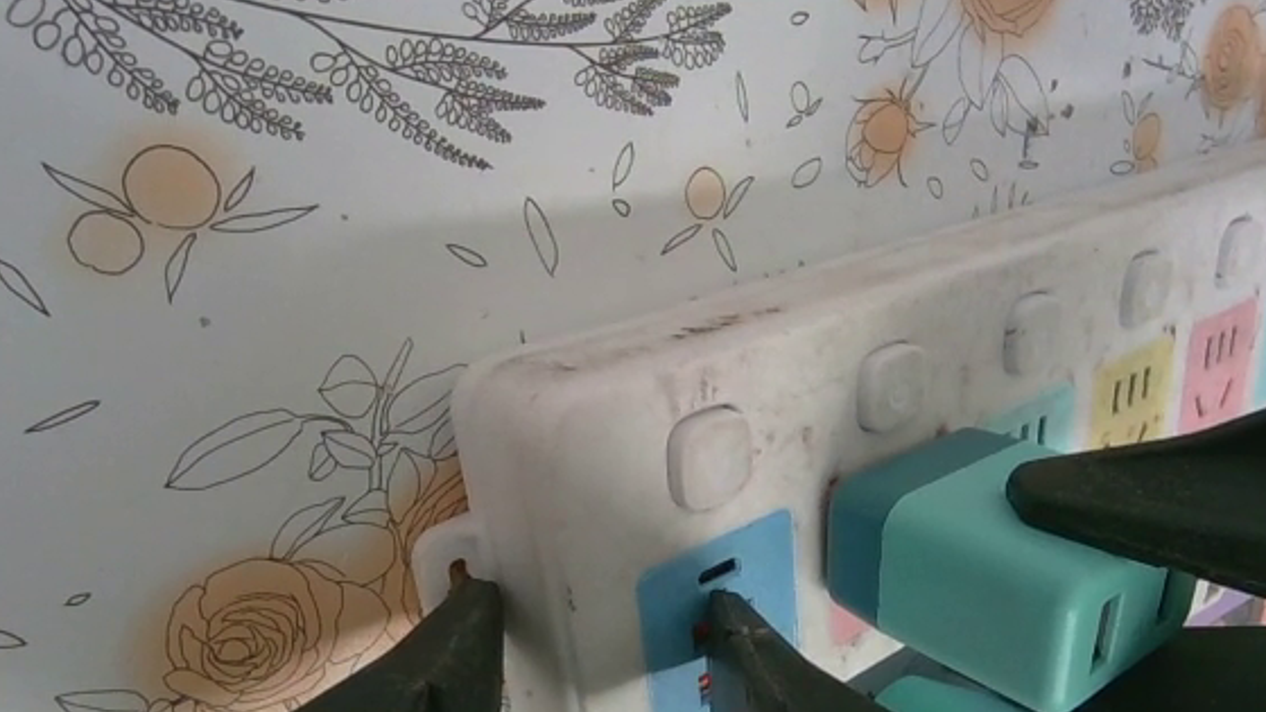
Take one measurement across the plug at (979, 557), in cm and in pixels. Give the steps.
Actual span ≈ 5.0 cm
Edges: (875, 463), (1112, 677)
Span in pixels = √((1112 - 875)² + (677 - 463)²) = 319 px
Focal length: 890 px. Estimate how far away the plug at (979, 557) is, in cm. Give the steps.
Distance from the camera = focal length · actual span / span in pixels = 890 · 5.0 / 319 = 13.9 cm
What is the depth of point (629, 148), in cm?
15.1
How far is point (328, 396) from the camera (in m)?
0.14
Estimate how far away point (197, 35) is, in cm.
11.3
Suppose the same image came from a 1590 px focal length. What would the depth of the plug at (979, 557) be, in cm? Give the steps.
Distance from the camera = focal length · actual span / span in pixels = 1590 · 5.0 / 319 = 24.9 cm
